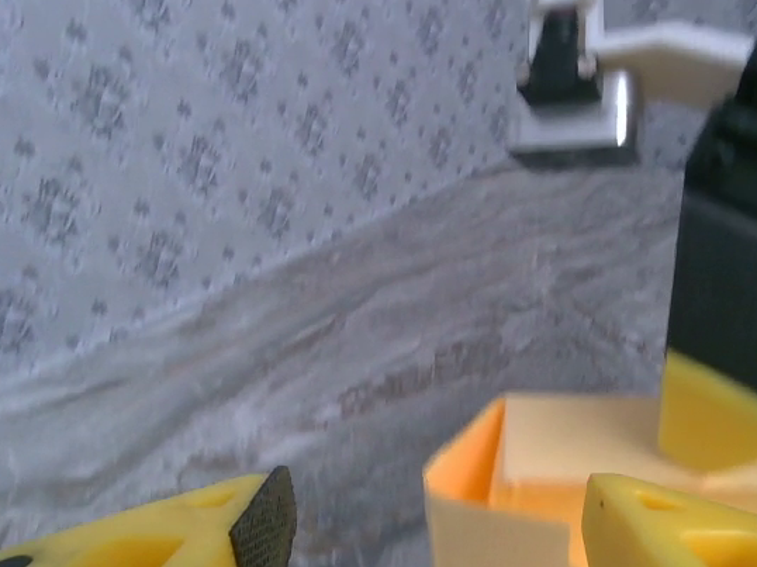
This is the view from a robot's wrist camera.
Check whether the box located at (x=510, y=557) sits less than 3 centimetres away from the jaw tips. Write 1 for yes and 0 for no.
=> 0
